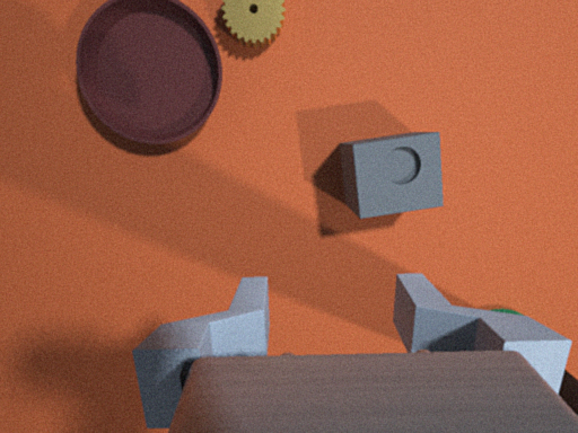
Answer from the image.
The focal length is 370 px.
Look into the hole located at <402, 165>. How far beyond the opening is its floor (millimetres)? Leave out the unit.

5

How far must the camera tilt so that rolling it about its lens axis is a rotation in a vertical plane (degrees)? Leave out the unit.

77

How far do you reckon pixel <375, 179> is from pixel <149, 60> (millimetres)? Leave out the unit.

206

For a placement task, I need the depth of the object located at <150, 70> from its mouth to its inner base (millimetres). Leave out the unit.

17

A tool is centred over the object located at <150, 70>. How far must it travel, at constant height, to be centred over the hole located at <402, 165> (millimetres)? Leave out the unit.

205

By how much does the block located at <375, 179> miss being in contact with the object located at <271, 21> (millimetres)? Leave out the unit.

100

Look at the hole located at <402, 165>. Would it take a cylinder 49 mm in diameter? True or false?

false

